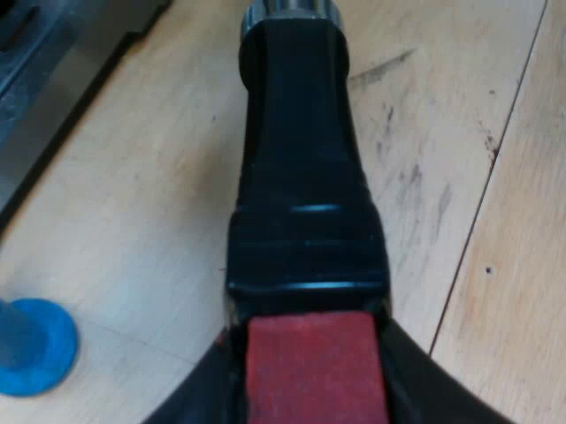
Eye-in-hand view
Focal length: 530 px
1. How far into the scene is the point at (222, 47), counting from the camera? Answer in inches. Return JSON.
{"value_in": 14.6}
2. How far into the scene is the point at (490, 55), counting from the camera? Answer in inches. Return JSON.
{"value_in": 15.1}
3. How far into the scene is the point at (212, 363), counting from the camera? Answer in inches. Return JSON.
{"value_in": 3.6}
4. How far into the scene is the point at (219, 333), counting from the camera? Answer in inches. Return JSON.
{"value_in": 4.0}
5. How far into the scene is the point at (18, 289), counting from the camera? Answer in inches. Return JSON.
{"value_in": 11.6}
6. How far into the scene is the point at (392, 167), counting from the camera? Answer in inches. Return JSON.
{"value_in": 13.4}
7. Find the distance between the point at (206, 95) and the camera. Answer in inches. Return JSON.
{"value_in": 13.9}
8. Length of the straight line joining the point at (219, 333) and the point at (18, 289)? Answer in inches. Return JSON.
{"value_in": 9.4}
